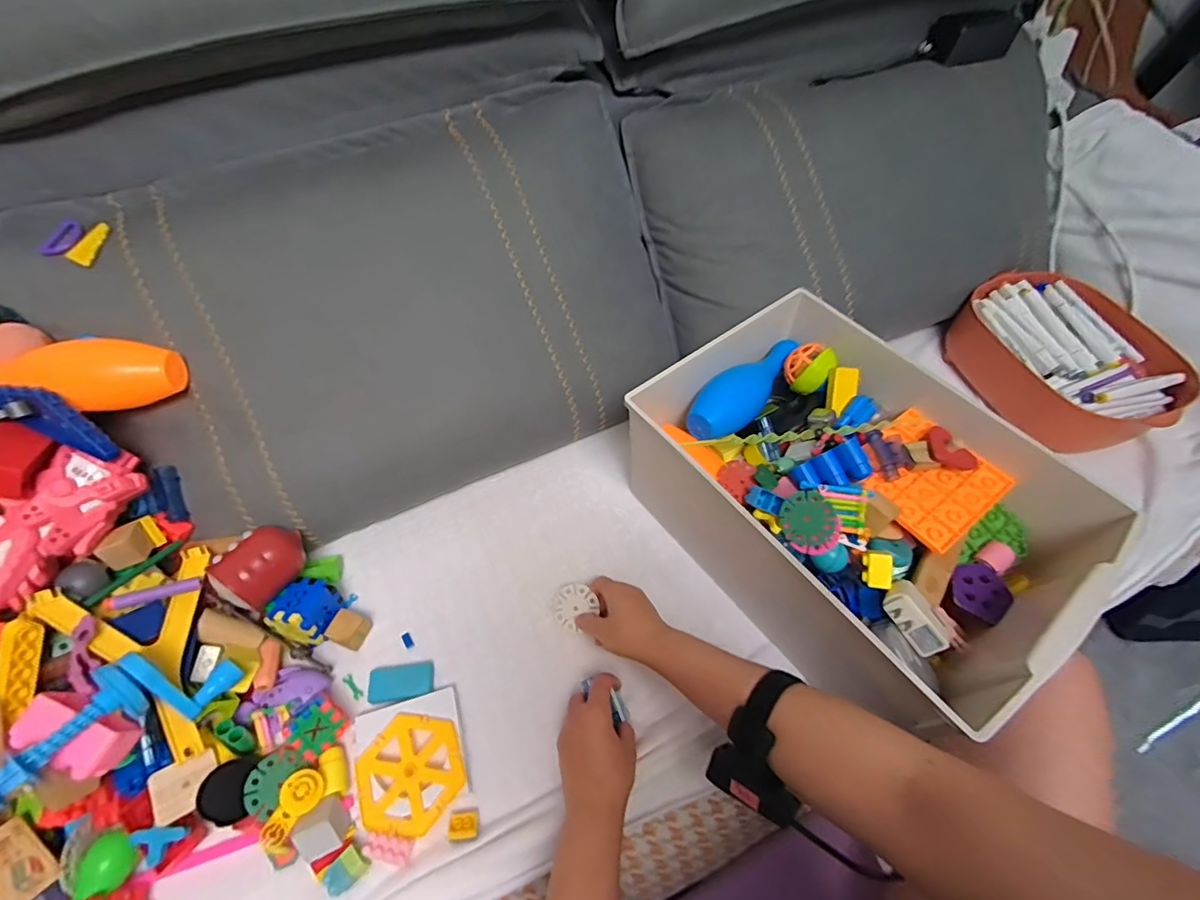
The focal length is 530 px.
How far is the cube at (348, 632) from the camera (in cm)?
55.1
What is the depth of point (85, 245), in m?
0.52
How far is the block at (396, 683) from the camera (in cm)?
53.3
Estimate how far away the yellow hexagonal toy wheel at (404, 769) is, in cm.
48.3
